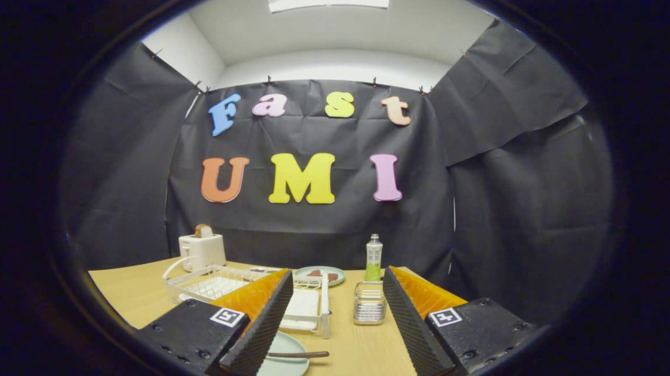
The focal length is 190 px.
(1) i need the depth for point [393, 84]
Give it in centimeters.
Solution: roughly 118.5 centimeters
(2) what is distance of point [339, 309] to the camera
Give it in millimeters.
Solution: roughly 378 millimeters
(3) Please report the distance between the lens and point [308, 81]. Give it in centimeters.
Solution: roughly 115.4 centimeters
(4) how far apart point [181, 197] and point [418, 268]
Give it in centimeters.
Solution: roughly 152.2 centimeters
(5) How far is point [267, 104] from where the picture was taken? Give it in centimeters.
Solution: roughly 109.1 centimeters
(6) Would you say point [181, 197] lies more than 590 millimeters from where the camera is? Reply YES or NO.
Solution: YES
